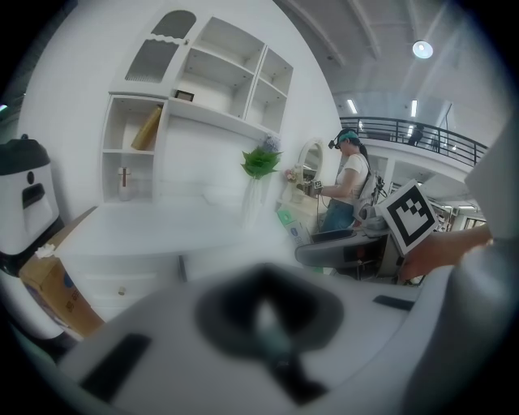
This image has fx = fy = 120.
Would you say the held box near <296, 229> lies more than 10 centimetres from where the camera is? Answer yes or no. Yes.
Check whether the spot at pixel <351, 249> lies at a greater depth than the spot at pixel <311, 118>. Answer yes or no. No.
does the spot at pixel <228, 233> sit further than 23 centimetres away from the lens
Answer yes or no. Yes.
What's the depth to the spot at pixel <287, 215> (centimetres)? 20.0 centimetres.
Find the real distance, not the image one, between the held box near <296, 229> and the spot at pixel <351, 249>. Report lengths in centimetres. 7.9 centimetres.
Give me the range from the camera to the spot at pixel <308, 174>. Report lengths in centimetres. 162.6 centimetres.
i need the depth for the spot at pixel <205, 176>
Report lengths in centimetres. 81.9 centimetres.
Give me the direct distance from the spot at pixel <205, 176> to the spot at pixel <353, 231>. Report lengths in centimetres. 88.6 centimetres.
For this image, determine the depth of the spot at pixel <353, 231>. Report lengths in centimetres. 16.6 centimetres.
